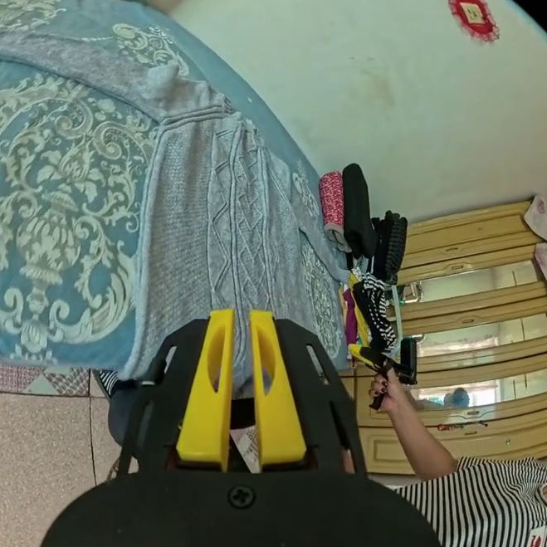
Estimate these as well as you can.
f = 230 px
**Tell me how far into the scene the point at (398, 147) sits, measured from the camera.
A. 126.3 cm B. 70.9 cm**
A

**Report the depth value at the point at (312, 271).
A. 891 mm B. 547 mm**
A

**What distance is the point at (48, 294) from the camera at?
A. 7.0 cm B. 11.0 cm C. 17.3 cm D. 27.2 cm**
C

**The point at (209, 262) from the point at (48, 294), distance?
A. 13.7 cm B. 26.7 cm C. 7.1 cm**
B

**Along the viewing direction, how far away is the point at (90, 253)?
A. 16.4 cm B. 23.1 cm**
B

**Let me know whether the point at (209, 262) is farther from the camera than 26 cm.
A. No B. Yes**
B

